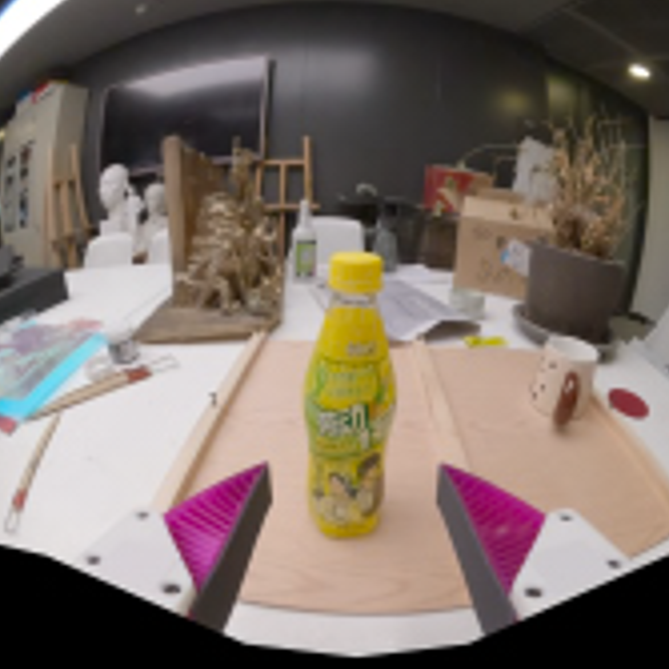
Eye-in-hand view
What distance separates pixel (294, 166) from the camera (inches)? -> 93.2 in from the camera.
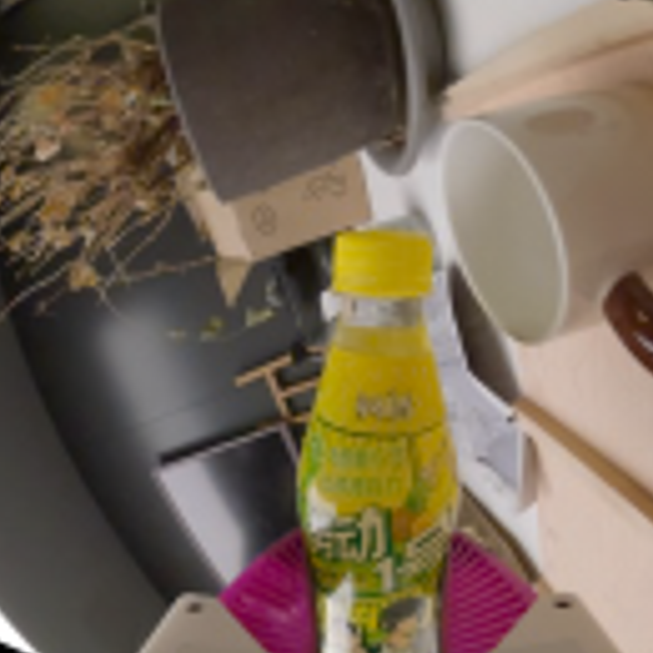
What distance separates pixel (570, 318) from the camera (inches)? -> 4.6 in from the camera.
